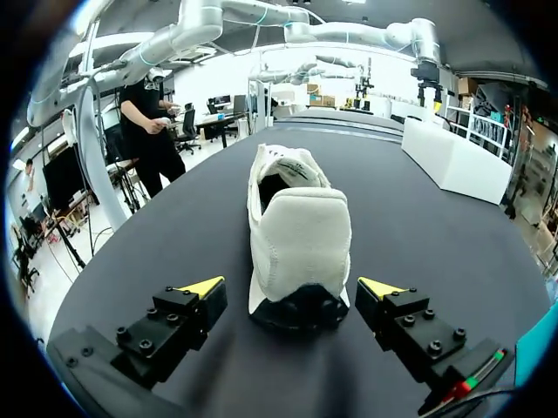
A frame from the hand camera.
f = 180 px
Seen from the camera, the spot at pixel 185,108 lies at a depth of 280.3 centimeters.
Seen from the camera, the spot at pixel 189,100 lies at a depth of 420.6 centimeters.
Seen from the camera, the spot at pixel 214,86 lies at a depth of 394.1 centimeters.
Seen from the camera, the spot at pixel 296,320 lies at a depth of 11.9 centimeters.
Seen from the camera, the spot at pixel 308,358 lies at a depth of 11.6 centimeters.
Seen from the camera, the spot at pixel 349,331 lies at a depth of 13.4 centimeters.
